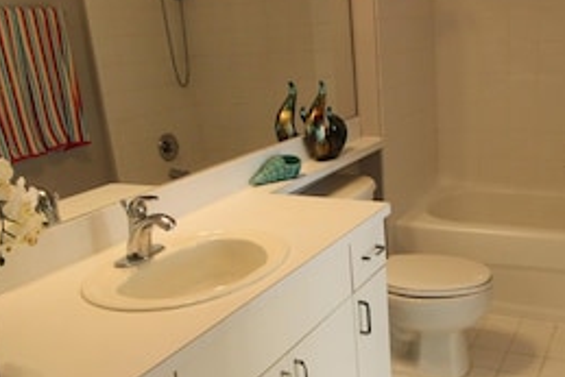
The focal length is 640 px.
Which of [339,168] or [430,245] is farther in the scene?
[430,245]

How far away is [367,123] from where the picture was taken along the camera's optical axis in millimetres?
2742

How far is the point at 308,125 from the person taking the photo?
235 centimetres

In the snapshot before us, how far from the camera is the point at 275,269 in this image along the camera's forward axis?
1409 mm

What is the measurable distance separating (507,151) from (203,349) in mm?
2513

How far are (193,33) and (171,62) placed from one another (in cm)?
13

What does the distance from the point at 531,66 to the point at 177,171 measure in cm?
200

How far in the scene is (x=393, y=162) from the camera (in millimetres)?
2869

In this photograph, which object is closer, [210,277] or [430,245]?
[210,277]

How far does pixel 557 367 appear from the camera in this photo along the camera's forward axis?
2.35 metres

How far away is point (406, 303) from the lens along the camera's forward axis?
225 cm

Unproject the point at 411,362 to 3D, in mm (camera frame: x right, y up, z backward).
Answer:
(526, -705, -2497)

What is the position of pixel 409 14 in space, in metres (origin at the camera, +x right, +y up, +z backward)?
(0.60, 0.81, -2.97)

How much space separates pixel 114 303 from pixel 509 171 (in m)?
2.51

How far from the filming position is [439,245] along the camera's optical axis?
2879 millimetres

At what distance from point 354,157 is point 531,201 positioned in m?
1.25

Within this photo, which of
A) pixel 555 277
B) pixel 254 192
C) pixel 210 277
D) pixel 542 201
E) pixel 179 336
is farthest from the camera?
pixel 542 201

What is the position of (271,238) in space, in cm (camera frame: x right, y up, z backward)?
(-2, -13, -162)

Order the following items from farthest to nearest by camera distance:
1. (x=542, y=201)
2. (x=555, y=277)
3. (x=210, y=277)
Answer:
(x=542, y=201)
(x=555, y=277)
(x=210, y=277)

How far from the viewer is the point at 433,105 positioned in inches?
131

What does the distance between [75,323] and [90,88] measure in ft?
2.23

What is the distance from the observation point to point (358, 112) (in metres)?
2.74
